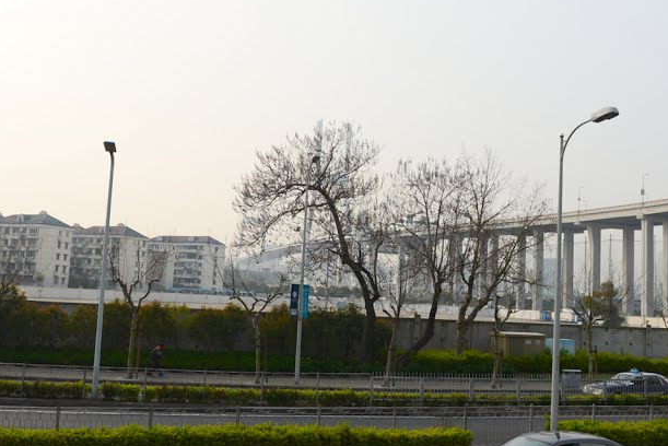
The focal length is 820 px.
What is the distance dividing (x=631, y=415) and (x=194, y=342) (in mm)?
22285

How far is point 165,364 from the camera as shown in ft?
132

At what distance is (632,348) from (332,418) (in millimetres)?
29635

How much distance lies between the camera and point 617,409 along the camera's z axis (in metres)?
30.7

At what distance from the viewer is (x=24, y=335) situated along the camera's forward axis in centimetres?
4093

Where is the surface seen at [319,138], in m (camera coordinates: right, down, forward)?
(-0.68, -4.10, 39.57)

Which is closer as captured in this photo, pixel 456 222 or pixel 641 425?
pixel 641 425

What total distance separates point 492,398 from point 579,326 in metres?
19.7

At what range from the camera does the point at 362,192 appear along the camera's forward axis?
131 feet

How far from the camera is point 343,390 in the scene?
31.6 m

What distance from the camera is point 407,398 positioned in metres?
31.6

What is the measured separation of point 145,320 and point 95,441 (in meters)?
25.3

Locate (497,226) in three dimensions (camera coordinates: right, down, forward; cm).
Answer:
(926, 22, 4596)

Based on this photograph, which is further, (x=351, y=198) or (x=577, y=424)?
(x=351, y=198)

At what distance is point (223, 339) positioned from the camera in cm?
4294

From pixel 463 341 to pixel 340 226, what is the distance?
30.7 feet

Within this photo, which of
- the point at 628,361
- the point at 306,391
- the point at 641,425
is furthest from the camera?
the point at 628,361

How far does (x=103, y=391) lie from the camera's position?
2943cm

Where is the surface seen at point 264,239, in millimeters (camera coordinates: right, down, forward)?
(-3373, 818, 39924)

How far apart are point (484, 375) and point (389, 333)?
543cm

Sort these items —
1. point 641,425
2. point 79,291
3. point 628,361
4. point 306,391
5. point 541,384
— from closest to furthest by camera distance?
point 641,425 → point 306,391 → point 541,384 → point 628,361 → point 79,291

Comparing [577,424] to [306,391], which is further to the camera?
[306,391]

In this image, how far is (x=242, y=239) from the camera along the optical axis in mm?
39839
